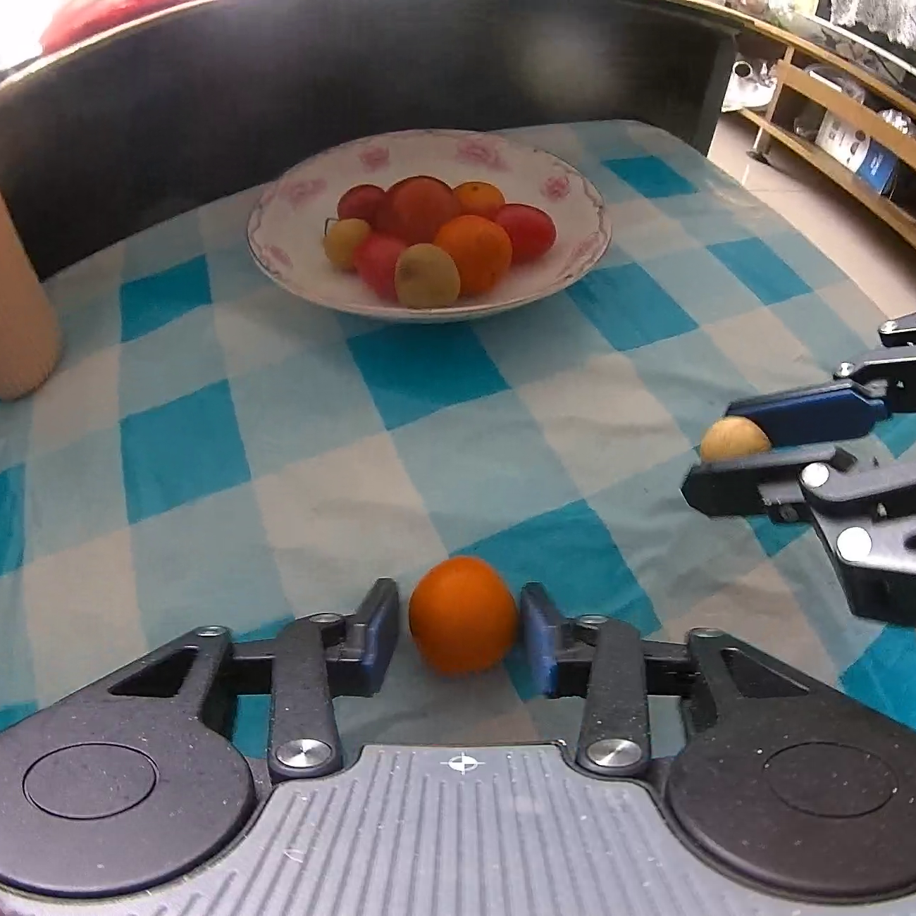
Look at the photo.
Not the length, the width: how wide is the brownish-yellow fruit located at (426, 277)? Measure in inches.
approx. 1.0in
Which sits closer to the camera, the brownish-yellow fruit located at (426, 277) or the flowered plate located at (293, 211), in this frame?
the brownish-yellow fruit
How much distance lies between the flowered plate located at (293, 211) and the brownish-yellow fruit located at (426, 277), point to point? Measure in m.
approx. 0.112m
